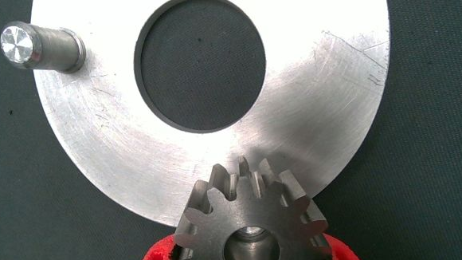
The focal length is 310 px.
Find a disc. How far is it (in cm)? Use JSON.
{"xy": [323, 25], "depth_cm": 10.6}
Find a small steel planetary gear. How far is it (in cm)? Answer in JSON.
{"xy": [275, 230], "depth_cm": 7.7}
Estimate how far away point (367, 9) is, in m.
0.103
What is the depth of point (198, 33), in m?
0.117
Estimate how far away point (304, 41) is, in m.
0.108
